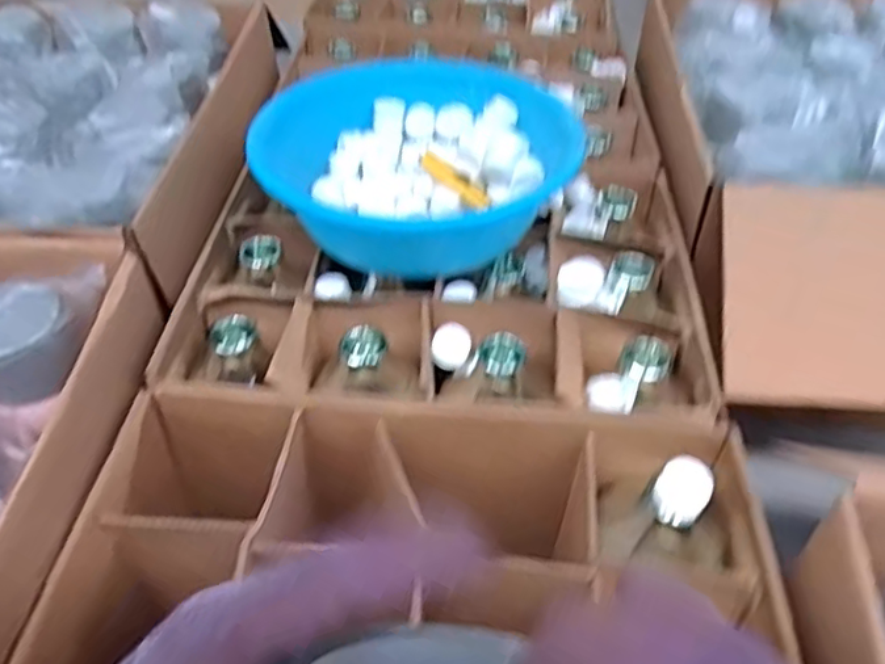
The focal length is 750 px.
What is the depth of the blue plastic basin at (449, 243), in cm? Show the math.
Endpoints: (245, 142), (582, 166)
Actual size ~ 44.0 cm
Size in the image = sqrt((582 - 245)**2 + (166 - 142)**2) = 338 px
Depth = focal length * actual size / size in the image = 750 * 44.0 / 338 = 97.6 cm
